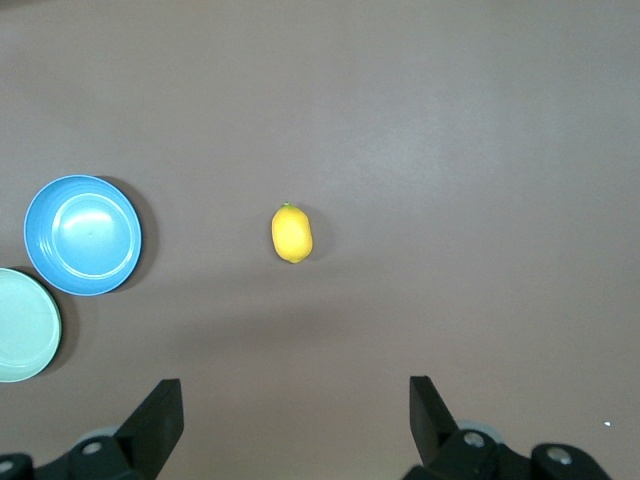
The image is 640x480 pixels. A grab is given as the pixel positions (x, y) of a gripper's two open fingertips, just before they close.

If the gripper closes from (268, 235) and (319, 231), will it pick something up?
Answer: Yes

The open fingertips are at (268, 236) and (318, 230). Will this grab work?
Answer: Yes

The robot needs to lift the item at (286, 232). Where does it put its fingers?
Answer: [[268, 236], [317, 227]]

